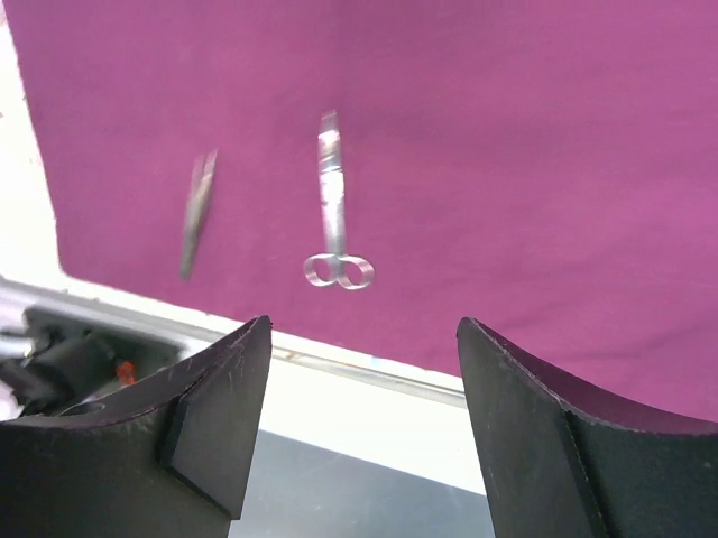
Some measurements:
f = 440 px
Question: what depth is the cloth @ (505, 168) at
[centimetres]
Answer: ~28.8 centimetres.

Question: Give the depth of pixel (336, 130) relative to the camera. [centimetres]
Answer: ~31.2 centimetres.

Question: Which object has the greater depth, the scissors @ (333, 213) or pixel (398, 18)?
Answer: The scissors @ (333, 213).

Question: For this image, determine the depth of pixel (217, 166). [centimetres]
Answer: ~35.1 centimetres.

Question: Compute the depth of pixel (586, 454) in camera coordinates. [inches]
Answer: ~2.5 inches.

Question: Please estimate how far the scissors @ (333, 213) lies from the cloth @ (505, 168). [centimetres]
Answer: ~12.8 centimetres.

